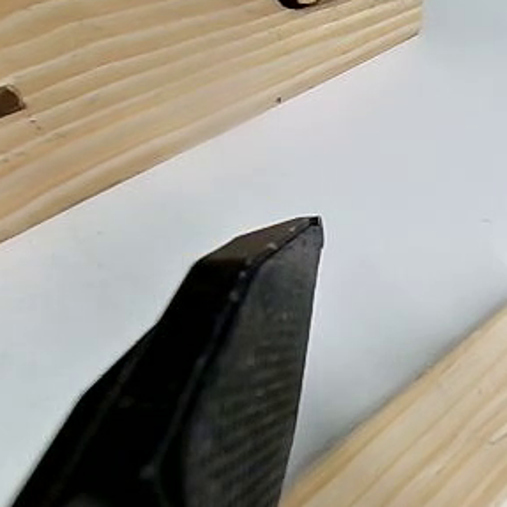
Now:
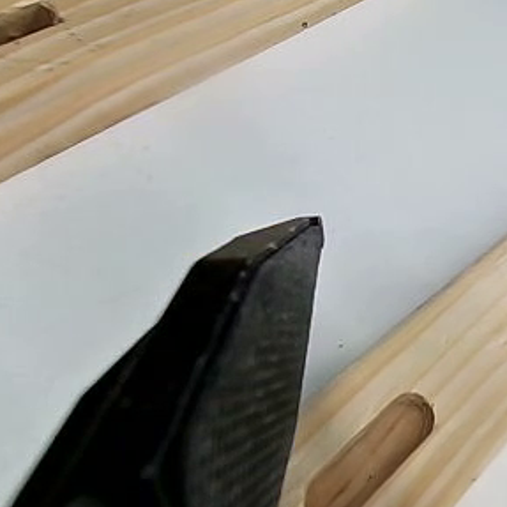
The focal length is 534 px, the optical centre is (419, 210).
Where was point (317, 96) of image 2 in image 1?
[283, 176]
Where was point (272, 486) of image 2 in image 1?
on the gripper
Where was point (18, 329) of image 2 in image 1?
out of view
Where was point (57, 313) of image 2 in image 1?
out of view
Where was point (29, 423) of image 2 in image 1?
out of view
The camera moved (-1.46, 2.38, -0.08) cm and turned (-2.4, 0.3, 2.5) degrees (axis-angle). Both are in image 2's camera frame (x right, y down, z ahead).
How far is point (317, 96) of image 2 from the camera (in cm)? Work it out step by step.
Same point in image 1: (283, 176)
Lens distortion: small
Without the rotation = (283, 176) rotated by (2.4, -0.3, -2.5) degrees = (278, 159)
Disparity in y = 159 - 96 = 63 px
Pixels from centre = 159 - 210 = -51 px
Depth = (focal length * move down - pixels from centre * move ahead) / disparity = (534 * 2.38 - (-51) * (-0.08)) / 63 = (1270.92 - 4.08) / 63 = 1266.84 / 63 = 20.1 cm
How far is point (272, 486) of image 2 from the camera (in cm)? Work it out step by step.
Same point in image 1: it moves with the camera, so can't triangulate
Estimated depth ~ 7.8 cm
